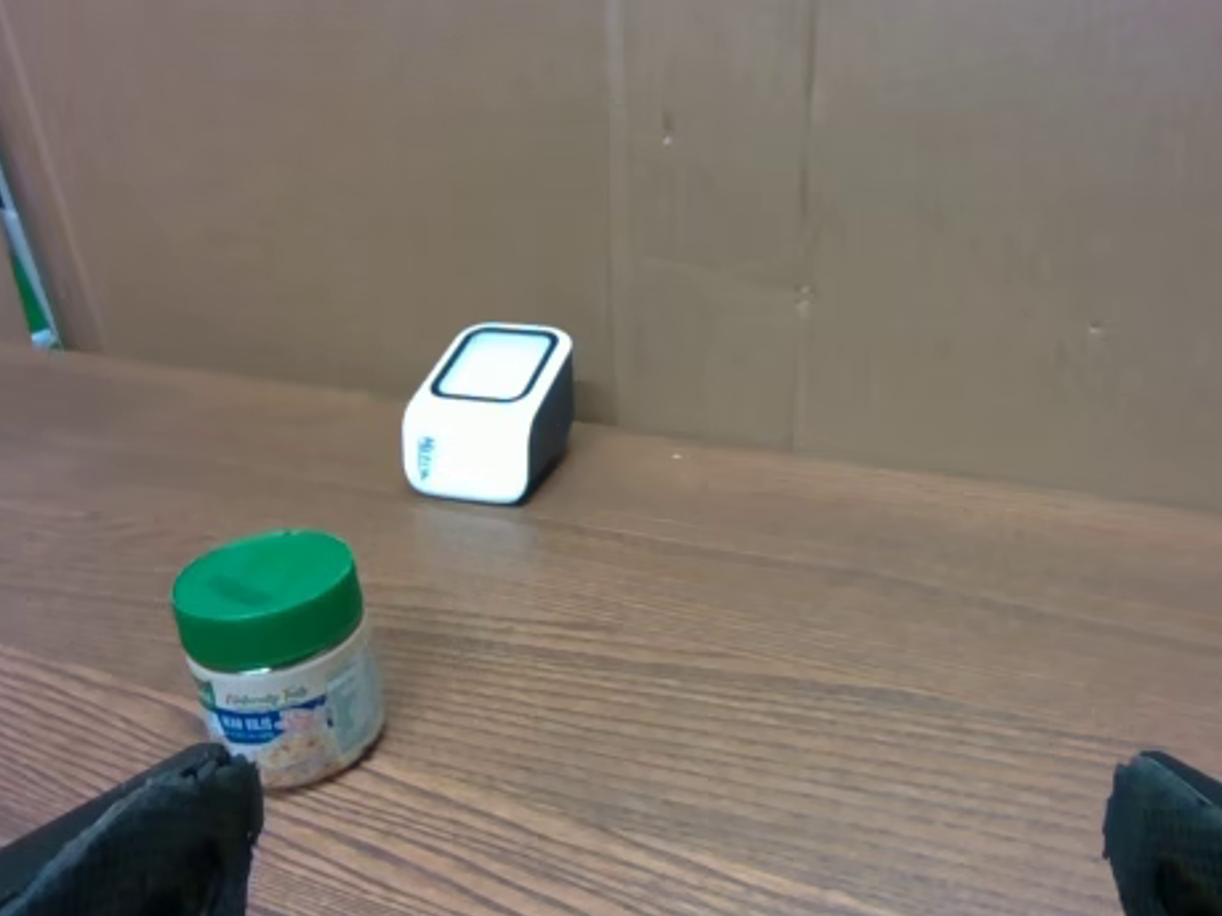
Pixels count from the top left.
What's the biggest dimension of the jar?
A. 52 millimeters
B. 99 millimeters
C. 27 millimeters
B. 99 millimeters

